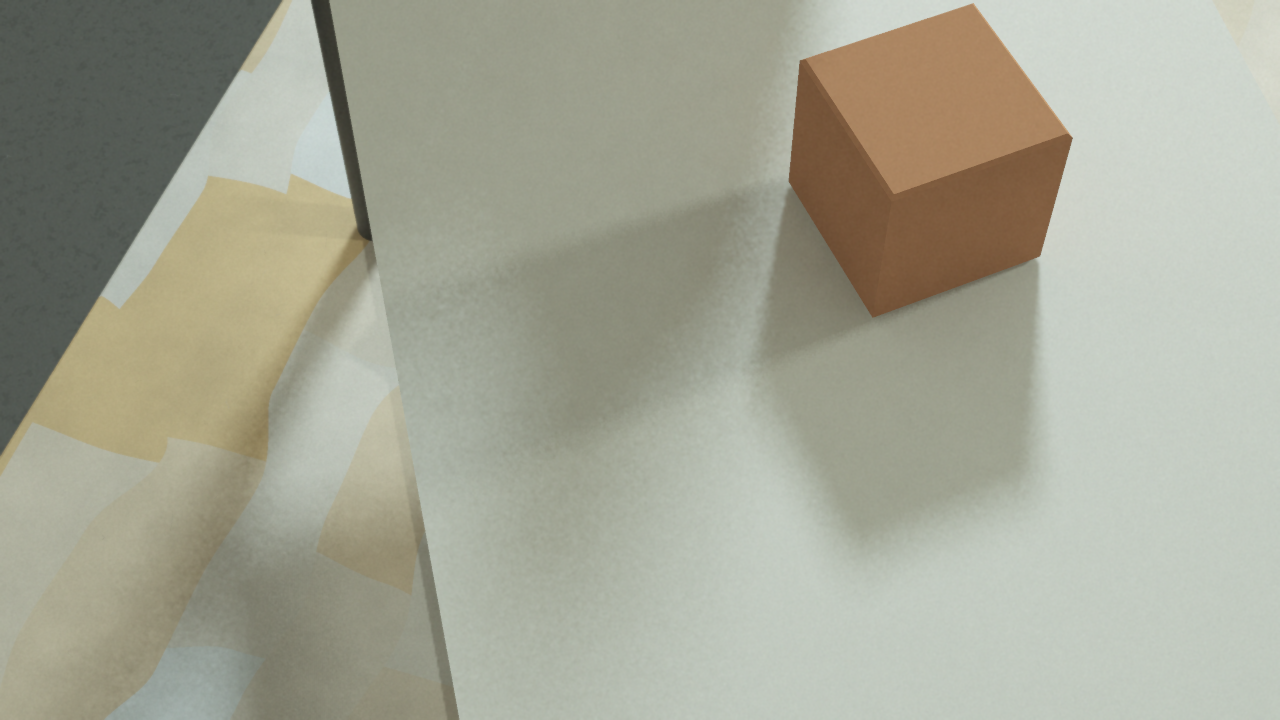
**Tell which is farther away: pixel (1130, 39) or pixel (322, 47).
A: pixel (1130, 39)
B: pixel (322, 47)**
B

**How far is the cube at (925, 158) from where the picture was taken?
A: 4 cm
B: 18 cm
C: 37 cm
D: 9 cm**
C

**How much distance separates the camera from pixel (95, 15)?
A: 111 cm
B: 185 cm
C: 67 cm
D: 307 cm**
B

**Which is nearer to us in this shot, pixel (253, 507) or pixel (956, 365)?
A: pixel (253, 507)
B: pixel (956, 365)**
B

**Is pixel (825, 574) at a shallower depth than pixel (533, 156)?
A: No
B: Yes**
B

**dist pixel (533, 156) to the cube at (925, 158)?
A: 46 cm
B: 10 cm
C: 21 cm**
B

